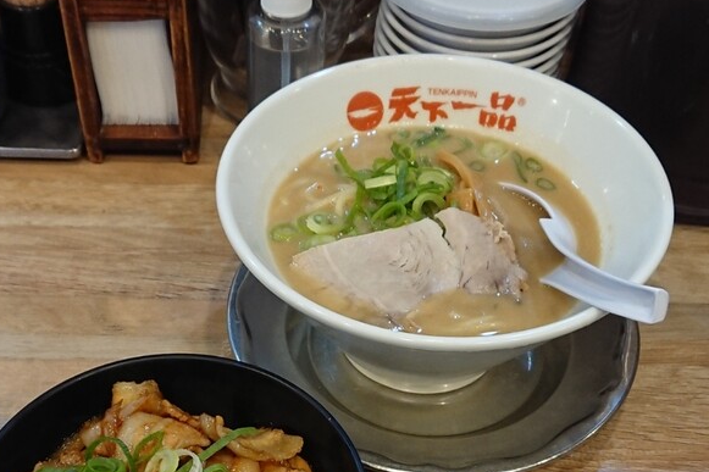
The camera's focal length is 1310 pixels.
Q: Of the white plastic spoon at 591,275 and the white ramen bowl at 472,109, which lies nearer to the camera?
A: the white plastic spoon
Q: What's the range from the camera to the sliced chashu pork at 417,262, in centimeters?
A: about 61.7 cm
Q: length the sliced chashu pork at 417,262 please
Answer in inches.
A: about 4.0 in
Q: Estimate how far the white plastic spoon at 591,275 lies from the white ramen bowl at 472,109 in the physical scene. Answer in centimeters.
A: about 14.0 cm
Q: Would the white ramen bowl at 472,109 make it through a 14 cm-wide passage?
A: no
